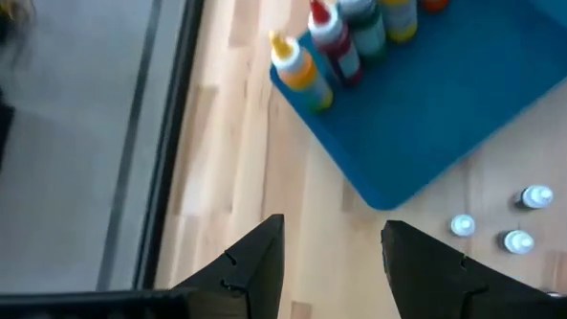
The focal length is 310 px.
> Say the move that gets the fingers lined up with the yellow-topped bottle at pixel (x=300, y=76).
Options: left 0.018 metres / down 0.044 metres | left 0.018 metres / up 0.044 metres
left 0.018 metres / up 0.044 metres
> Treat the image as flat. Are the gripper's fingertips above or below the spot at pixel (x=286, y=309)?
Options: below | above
above
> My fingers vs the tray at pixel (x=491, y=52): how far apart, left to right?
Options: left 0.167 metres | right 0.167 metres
right 0.167 metres
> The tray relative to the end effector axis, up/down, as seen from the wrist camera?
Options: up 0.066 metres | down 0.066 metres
up 0.066 metres
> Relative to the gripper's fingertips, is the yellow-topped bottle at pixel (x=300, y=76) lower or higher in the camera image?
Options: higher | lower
higher
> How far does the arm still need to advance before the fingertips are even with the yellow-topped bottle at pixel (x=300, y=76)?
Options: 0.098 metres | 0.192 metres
0.192 metres
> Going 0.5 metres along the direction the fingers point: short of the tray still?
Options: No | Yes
No
